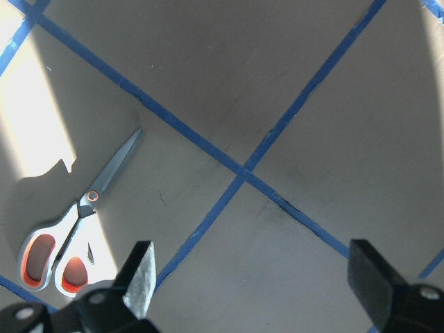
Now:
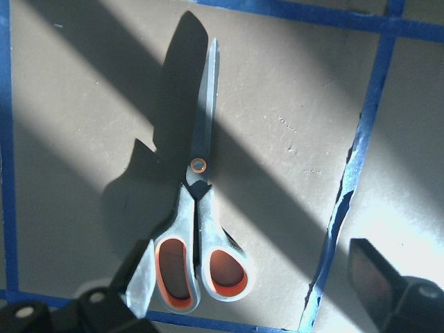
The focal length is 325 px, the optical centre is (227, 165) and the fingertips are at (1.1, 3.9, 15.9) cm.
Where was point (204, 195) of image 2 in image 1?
[86, 216]
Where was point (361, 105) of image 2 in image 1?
[209, 209]
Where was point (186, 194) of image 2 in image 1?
[74, 210]
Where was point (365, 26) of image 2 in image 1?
[230, 166]
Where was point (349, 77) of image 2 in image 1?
[210, 189]
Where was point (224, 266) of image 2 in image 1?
[76, 270]
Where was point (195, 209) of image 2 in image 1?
[76, 223]
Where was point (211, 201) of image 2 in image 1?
[89, 222]
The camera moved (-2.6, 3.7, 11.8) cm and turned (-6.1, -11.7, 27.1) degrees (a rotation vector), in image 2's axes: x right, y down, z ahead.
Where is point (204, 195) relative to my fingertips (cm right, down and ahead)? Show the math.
Match in image 1: (86, 216)
Lens distortion: small
Corrected for the turn = (86, 216) rotated by (6.1, 11.7, -27.1) degrees = (186, 220)
Disparity in y = 220 − 195 = 25 px
Pixels from centre = 220 − 165 = 55 px
Depth = (focal length × move down − pixels from centre × move ahead) ÷ disparity = (325 × 3.7 − 55 × 11.8) ÷ 25 = (1202.5 − 649) ÷ 25 = 553.5 ÷ 25 = 22.1 cm
Right of the camera = (x − centre x) × depth ÷ focal length = (204 − 227) × 22.1 ÷ 325 = -1.6 cm
Down from the camera = (y − centre y) × depth ÷ focal length = (195 − 165) × 22.1 ÷ 325 = 2.0 cm
From the fingertips = (right, down, depth) − fingertips = (-1.6, 2.0, 22.1) − (1.1, 3.9, 15.9) = (-2.7, -1.9, 6.2) cm
Is that point where the fingertips would close? no
